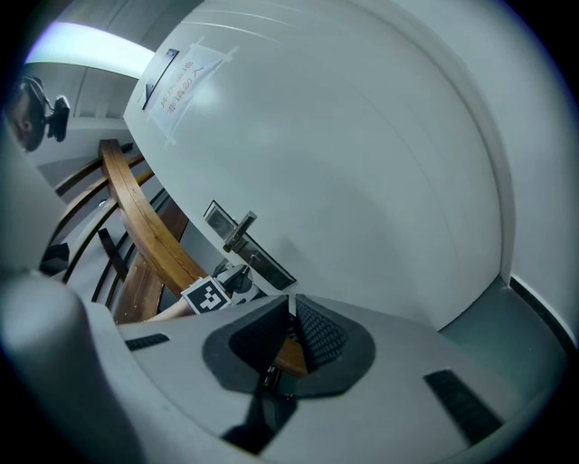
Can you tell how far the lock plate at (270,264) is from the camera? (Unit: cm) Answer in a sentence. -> From the lens, the lock plate at (270,264) is about 39.8 centimeters away.
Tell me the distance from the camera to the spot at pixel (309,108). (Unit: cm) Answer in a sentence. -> Along the camera's viewing axis, the spot at pixel (309,108) is 24.1 centimeters out.
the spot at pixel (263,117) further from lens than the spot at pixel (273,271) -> no
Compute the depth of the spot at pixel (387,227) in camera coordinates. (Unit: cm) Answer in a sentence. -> From the viewpoint of this photo, the spot at pixel (387,227) is 30.3 centimeters away.
